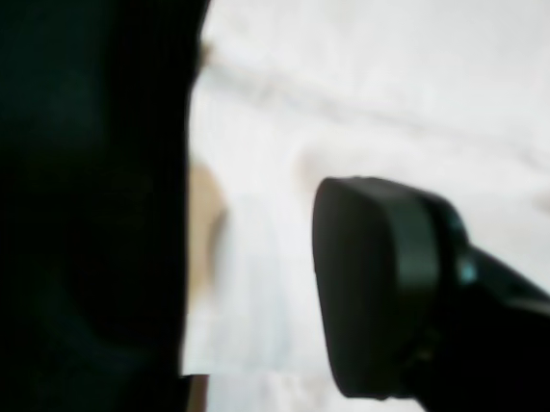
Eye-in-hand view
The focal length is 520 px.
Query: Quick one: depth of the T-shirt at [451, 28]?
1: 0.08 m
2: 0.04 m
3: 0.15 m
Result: 3
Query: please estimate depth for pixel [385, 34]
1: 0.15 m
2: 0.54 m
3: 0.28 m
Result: 1
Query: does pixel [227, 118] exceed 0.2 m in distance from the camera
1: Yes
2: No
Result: 2
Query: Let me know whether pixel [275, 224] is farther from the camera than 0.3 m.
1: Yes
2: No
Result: 2
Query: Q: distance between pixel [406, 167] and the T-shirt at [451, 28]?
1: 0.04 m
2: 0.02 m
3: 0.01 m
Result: 1
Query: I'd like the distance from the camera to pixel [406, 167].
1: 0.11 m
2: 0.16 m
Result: 2
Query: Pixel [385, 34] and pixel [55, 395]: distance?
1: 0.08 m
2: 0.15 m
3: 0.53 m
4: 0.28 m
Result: 2
